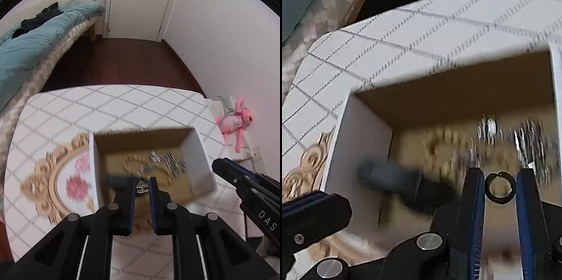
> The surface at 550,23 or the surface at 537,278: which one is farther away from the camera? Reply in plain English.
It's the surface at 550,23.
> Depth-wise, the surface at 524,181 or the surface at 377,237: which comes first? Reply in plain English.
Going with the surface at 524,181.
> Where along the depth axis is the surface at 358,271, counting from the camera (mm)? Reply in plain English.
Roughly 77 mm from the viewpoint.
